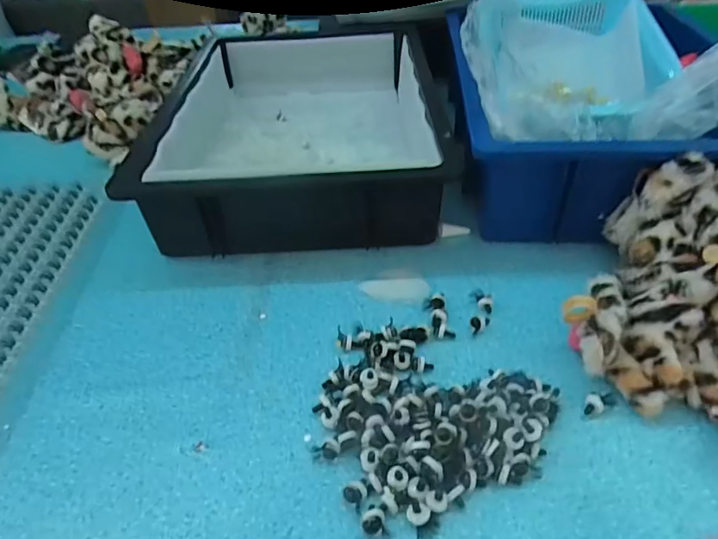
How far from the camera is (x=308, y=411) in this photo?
1.210ft

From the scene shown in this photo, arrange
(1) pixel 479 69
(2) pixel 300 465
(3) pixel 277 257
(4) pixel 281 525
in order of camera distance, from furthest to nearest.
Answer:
(3) pixel 277 257 > (1) pixel 479 69 > (2) pixel 300 465 > (4) pixel 281 525

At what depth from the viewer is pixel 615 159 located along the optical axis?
17.04 inches

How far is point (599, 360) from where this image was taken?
350 millimetres

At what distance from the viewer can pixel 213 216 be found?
1.538 ft

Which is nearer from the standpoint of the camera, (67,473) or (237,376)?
(67,473)

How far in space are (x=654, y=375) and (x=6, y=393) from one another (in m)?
0.473

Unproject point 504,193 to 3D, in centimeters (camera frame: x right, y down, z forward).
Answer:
(13.5, -7.1, 47.5)

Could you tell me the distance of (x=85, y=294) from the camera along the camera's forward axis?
477mm

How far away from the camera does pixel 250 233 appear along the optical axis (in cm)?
48.9

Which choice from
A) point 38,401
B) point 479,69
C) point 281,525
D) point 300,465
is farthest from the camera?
point 479,69

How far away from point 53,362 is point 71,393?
0.140ft

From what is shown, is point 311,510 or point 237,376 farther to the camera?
point 237,376

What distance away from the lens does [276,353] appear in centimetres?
41.0

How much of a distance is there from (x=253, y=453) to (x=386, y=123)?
48.4cm

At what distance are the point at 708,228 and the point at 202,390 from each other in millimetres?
404

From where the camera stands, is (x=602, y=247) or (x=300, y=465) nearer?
(x=300, y=465)

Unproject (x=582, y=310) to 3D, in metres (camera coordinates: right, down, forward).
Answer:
(0.163, 0.030, 0.374)

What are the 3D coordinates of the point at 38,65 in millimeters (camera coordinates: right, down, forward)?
(-459, -291, 733)

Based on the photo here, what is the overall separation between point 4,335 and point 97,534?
0.215m

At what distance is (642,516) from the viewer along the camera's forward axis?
11.87 inches

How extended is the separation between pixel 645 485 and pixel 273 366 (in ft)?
0.866

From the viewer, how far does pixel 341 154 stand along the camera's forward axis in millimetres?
630
